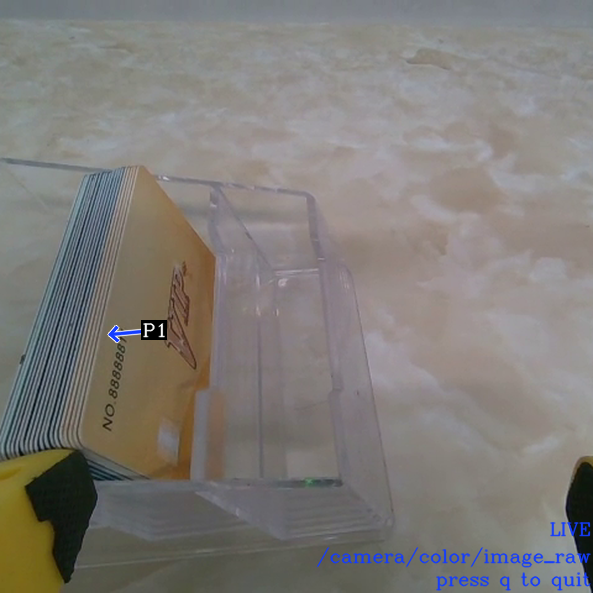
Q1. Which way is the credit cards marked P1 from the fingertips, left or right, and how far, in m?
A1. It comes to 0.048 m to the left.

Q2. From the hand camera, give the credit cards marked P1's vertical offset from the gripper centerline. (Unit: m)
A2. 0.019 m up.

